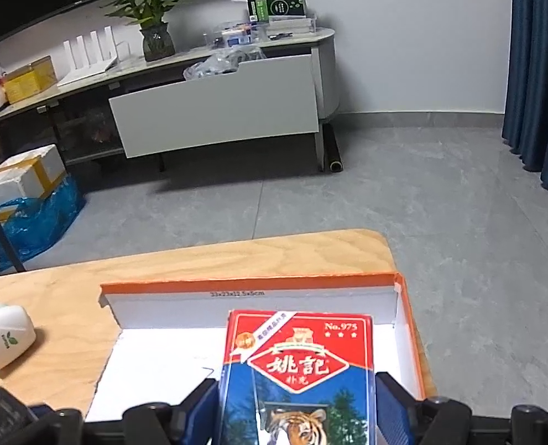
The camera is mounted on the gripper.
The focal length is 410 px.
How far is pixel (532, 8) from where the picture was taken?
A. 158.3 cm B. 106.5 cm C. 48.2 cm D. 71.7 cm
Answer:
B. 106.5 cm
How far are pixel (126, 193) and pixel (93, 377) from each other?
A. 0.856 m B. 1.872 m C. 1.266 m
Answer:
C. 1.266 m
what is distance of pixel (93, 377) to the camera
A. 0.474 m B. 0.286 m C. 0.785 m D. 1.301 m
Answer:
B. 0.286 m
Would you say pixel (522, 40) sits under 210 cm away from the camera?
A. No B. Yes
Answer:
B. Yes
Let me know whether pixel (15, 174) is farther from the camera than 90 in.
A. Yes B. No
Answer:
B. No
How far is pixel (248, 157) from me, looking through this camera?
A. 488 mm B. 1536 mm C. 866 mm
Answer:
B. 1536 mm
